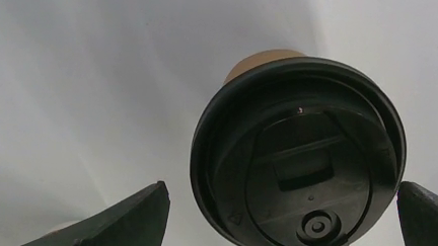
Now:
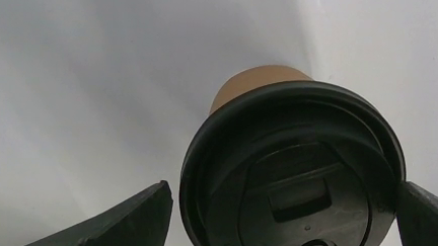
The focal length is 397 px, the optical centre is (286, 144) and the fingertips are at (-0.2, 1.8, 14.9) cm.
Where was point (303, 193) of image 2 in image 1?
[307, 164]
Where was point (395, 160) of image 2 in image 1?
[396, 135]
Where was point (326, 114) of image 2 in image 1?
[331, 89]
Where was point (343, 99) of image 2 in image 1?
[346, 75]
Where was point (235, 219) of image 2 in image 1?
[242, 186]
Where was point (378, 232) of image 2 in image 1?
[378, 205]
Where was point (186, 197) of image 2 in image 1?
[196, 166]
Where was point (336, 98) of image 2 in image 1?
[339, 74]
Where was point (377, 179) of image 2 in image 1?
[378, 153]
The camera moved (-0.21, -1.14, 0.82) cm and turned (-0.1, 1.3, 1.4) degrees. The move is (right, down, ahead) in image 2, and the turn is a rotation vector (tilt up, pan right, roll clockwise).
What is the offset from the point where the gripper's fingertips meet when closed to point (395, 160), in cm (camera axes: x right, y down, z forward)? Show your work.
Match in image 1: (396, 135)
Lens distortion: small
Corrected for the turn = (396, 135) rotated by (0.1, -1.3, -1.4) degrees = (386, 132)
Parallax in y = 132 − 160 = -28 px
Pixels from centre = 132 − 144 = -12 px
Depth = (focal length × move down − pixels from centre × move ahead) / parallax = (397 × (-1.14) − (-12) × 0.82) / (-28) = (-452.58 − (-9.84)) / (-28) = -442.74 / (-28) = 15.8 cm
Right of the camera = (x − centre x) × depth / focal length = (395 − 286) × 15.8 / 397 = 4.3 cm
Down from the camera = (y − centre y) × depth / focal length = (160 − 144) × 15.8 / 397 = 0.6 cm
From the fingertips = (right, down, depth) − fingertips = (4.3, 0.6, 15.8) − (-0.2, 1.8, 14.9) = (4.5, -1.2, 0.9) cm
Would the fingertips close on that exact spot? maybe
